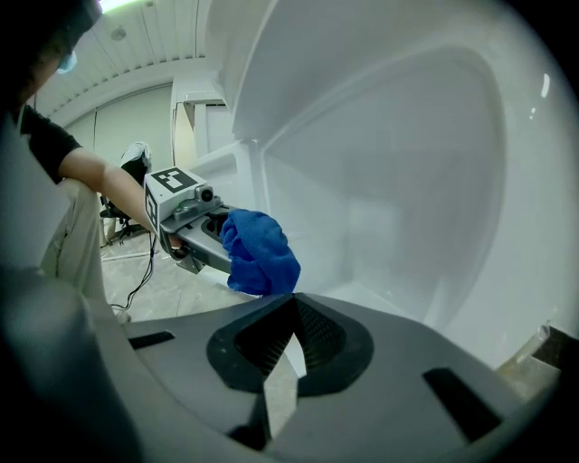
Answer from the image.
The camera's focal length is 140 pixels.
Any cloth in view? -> Yes
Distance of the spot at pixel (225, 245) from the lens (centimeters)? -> 13.8
